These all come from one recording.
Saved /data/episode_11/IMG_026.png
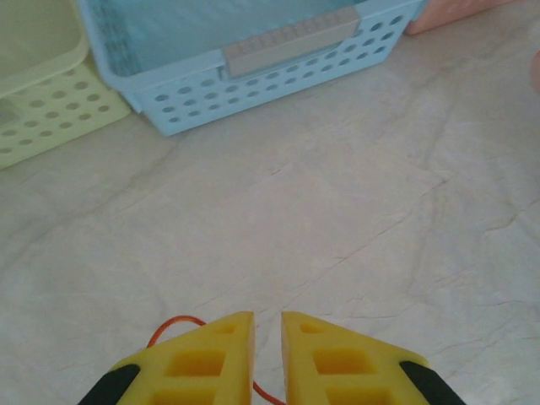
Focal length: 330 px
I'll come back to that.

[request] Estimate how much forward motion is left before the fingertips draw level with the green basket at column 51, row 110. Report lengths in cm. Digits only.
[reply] 15.0
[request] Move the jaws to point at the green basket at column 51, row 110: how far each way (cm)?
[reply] 13.9 left, then 3.4 up
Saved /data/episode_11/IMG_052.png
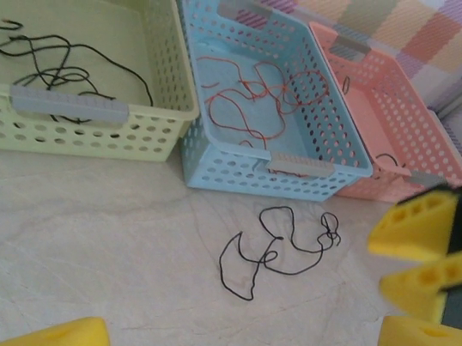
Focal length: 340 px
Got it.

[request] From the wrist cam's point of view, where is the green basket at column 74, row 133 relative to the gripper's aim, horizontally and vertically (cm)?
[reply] 14.3 left, then 0.3 up
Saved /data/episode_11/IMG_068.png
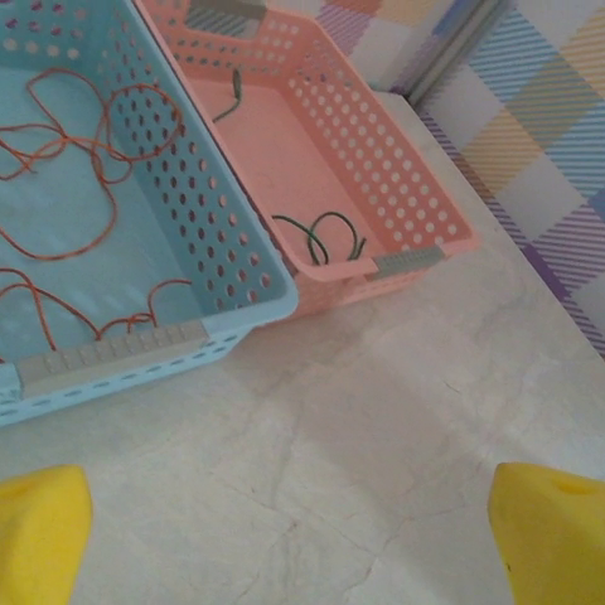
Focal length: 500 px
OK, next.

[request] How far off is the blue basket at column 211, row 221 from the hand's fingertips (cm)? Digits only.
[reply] 24.2
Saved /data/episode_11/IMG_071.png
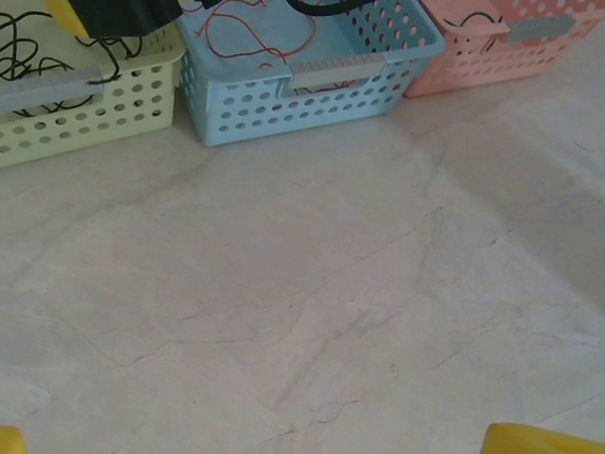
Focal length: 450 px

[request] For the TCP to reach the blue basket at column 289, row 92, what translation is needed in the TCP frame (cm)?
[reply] 3.1 right, then 4.8 up, then 30.7 forward
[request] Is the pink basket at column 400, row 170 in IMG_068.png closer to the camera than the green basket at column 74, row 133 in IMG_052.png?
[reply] Nope.
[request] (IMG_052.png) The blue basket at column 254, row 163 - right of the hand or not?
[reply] Yep.
